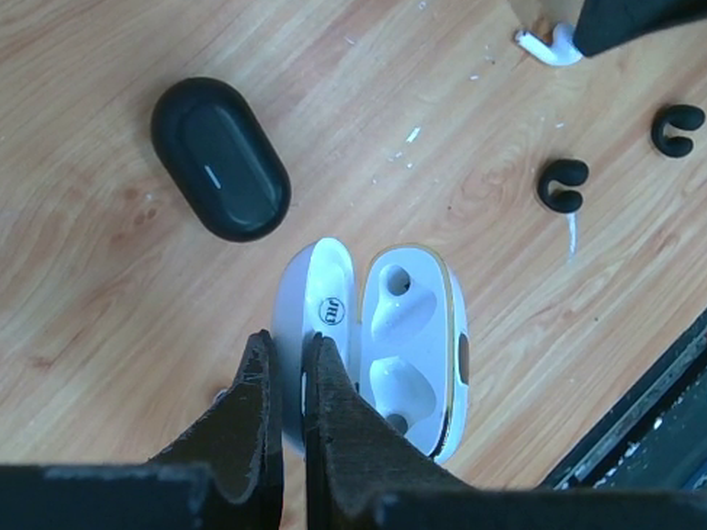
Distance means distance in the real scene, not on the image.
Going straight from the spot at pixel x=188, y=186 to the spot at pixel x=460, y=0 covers 6 inches.
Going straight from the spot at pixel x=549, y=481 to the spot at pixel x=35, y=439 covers 11 inches.
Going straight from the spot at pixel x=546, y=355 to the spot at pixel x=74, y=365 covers 10 inches.
